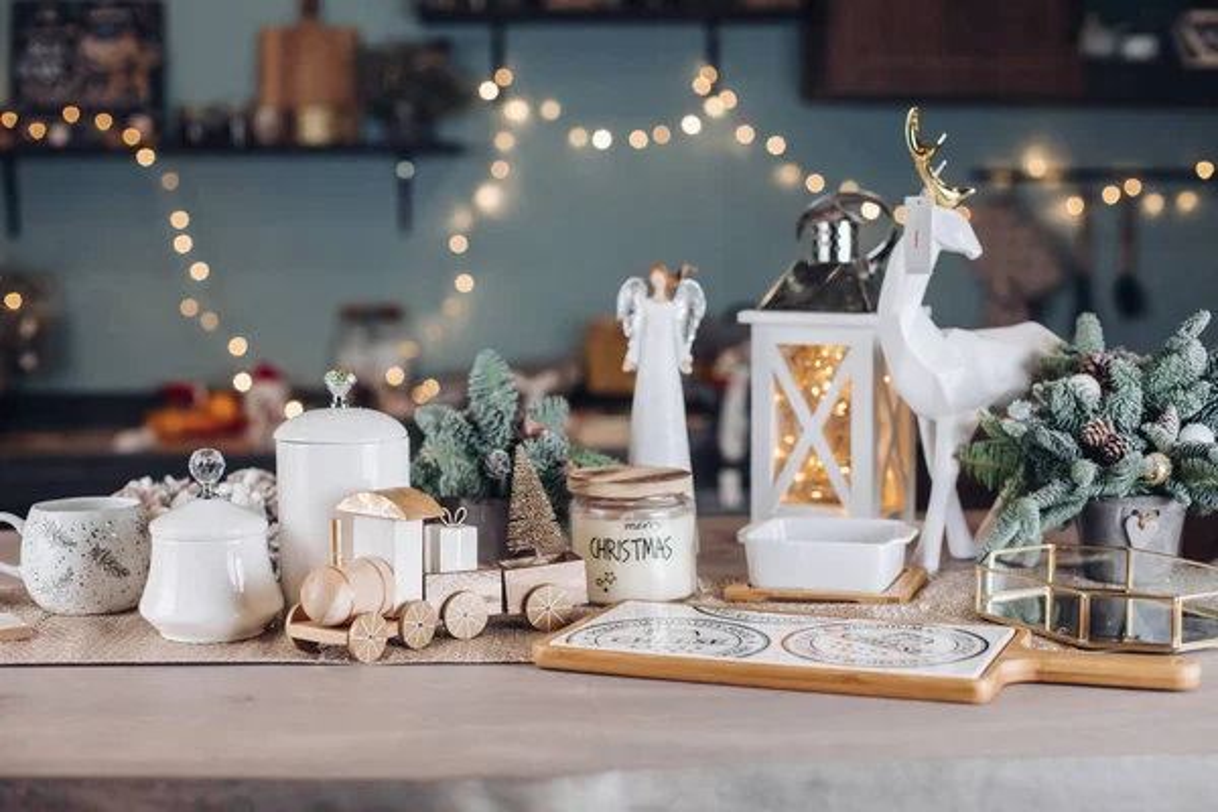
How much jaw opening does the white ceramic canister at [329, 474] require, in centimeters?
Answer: 10.4 cm
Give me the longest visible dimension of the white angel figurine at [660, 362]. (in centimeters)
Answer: 17.0 cm
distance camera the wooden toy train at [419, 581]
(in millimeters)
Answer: 1780 mm
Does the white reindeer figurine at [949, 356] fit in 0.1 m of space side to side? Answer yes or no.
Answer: no
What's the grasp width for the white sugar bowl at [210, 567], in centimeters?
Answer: 8.6 cm
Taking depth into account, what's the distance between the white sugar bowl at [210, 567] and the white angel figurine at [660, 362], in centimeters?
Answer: 47.2 cm
